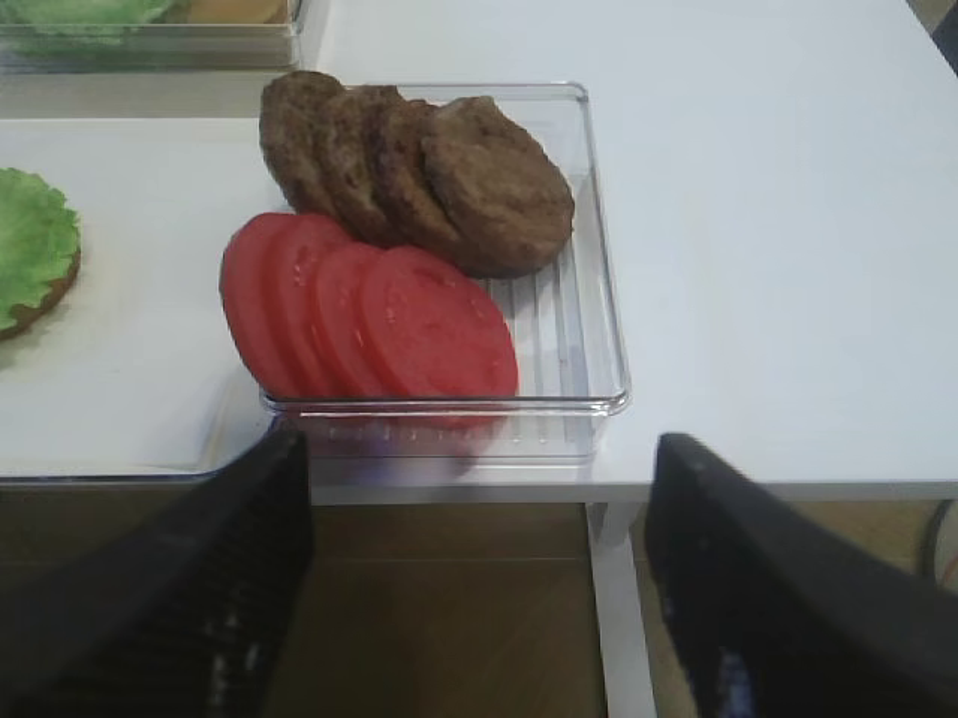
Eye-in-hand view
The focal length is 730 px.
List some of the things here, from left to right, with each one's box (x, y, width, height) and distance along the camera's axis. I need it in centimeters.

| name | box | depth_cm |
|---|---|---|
| brown burger patty | [0, 248, 81, 93] | 32.1 |
| green lettuce leaf | [0, 169, 79, 162] | 34.1 |
| clear plastic tray | [0, 0, 329, 73] | 41.0 |
| clear plastic tray | [0, 84, 630, 399] | 32.0 |
| white cutting board | [0, 120, 283, 357] | 32.0 |
| red tomato slice | [220, 212, 82, 186] | 25.6 |
| brown burger patty | [259, 70, 85, 148] | 31.2 |
| red tomato slice | [265, 214, 87, 184] | 27.6 |
| red tomato slice | [313, 242, 78, 156] | 27.7 |
| brown burger patty | [316, 85, 90, 162] | 31.0 |
| red tomato slice | [359, 247, 159, 151] | 29.4 |
| brown burger patty | [368, 100, 133, 177] | 30.8 |
| brown burger patty | [422, 97, 153, 178] | 33.0 |

